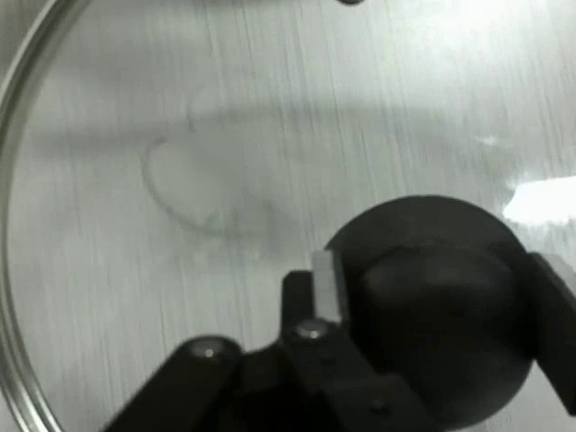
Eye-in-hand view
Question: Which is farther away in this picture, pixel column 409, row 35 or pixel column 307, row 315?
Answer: Pixel column 409, row 35

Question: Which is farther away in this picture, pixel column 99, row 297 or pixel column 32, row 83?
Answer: Pixel column 99, row 297

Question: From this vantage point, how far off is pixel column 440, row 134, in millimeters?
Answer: 278 mm

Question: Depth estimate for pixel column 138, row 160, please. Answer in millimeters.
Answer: 284 mm

